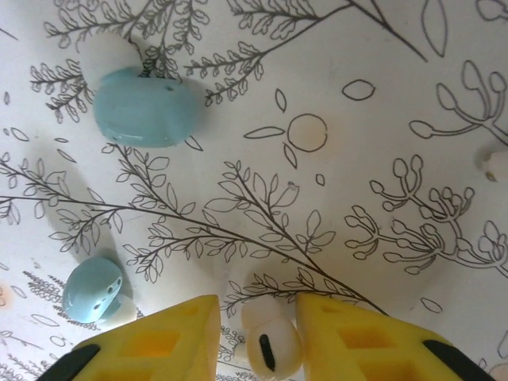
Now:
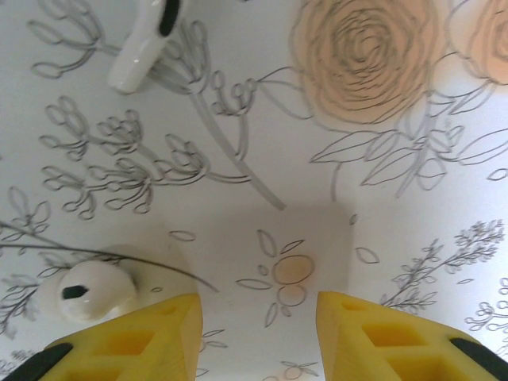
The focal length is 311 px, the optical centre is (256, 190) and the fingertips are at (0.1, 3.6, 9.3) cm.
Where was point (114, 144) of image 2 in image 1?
[431, 210]
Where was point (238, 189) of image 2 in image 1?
out of view
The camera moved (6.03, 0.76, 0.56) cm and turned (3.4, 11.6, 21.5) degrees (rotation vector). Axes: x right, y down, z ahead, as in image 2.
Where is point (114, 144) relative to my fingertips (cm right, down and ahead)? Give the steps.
Same point in image 1: (431, 210)
Lens distortion: small
Corrected for the turn = (431, 210) rotated by (-3.4, -11.6, -21.5) degrees = (356, 177)
Shift in x = 356 - 114 = 242 px
Pixels from centre = 356 - 256 = 100 px
Depth = (focal length * move right - pixels from centre * move ahead) / shift = (311 * 6.03 - 100 * 0.56) / 242 = (1875.33 - 56) / 242 = 1819.33 / 242 = 7.5 cm
Right of the camera = (x - centre x) * depth / focal length = (114 - 256) * 7.5 / 311 = -3.4 cm
Down from the camera = (y - centre y) * depth / focal length = (144 - 190) * 7.5 / 311 = -1.1 cm
From the fingertips = (right, down, depth) - fingertips = (-3.4, -1.1, 7.5) - (0.1, 3.6, 9.3) = (-3.5, -4.7, -1.8) cm
Between the fingers? no
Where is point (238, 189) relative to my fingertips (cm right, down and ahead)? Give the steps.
Same point in image 1: out of view, so can't triangulate
Estimated depth: about 8.3 cm
Right of the camera = (x - centre x) * depth / focal length = (238 - 256) * 8.3 / 311 = -0.5 cm
Down from the camera = (y - centre y) * depth / focal length = (189 - 190) * 8.3 / 311 = 0.0 cm
From the fingertips = (right, down, depth) - fingertips = (-0.5, 0.0, 8.3) - (0.1, 3.6, 9.3) = (-0.6, -3.6, -1.0) cm
Between the fingers? no
